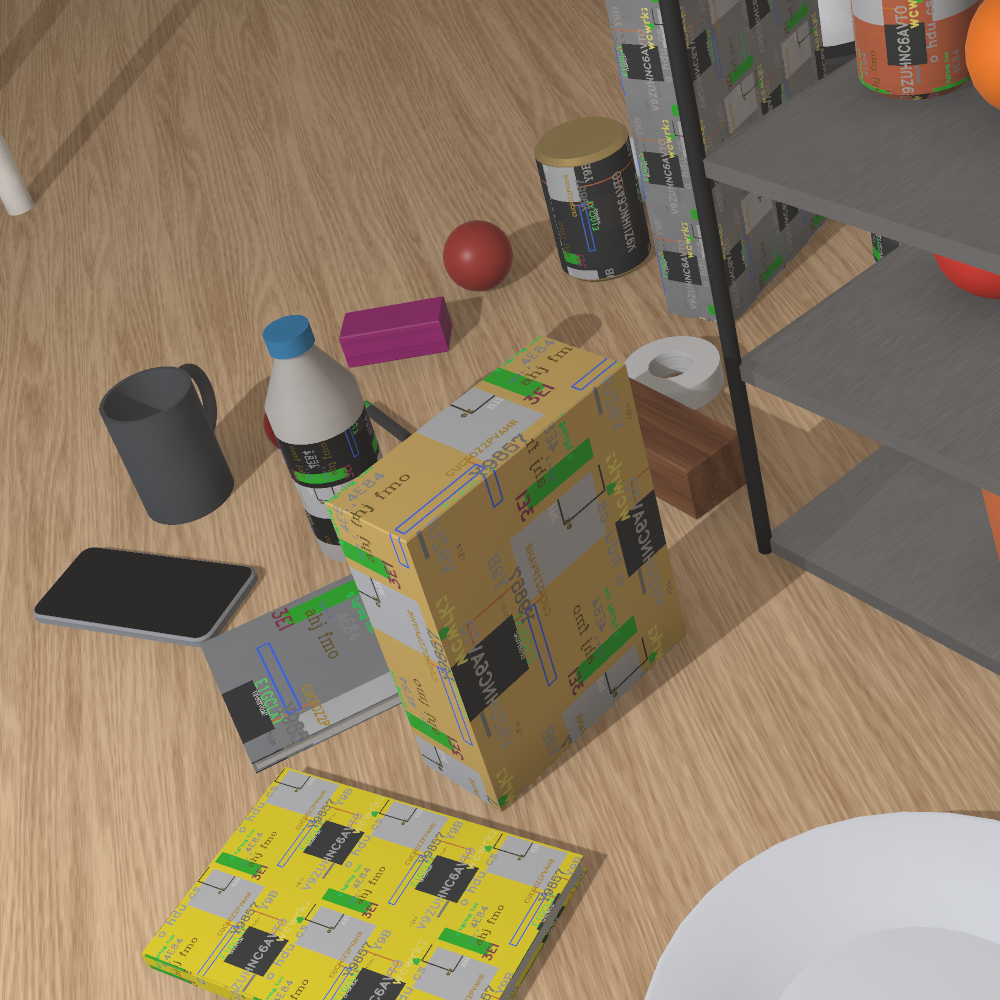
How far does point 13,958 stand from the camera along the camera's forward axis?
0.90 metres

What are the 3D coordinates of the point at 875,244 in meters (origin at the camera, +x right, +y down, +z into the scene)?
(0.254, -0.173, 1.108)

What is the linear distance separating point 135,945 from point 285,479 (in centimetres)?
40.1

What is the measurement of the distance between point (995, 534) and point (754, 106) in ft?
1.37

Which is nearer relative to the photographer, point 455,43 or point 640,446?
point 640,446

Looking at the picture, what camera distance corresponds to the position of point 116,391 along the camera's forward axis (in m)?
1.17

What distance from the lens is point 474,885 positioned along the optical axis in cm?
84.8

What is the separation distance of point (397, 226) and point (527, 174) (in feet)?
0.42

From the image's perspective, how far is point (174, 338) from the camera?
4.569 ft

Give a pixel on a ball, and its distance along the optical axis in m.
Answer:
(477,255), 1.294 m

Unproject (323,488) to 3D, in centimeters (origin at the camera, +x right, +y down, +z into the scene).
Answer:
(-11.4, -0.7, 106.0)

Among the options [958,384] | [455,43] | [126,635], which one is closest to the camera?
[958,384]

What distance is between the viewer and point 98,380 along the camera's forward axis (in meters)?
1.37

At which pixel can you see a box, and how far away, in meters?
(514, 566), 0.839 meters

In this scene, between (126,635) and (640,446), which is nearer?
(640,446)

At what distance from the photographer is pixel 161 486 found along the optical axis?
115.8cm

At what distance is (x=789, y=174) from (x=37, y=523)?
66.3 cm

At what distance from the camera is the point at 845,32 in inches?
56.82

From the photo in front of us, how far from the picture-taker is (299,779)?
93.6cm
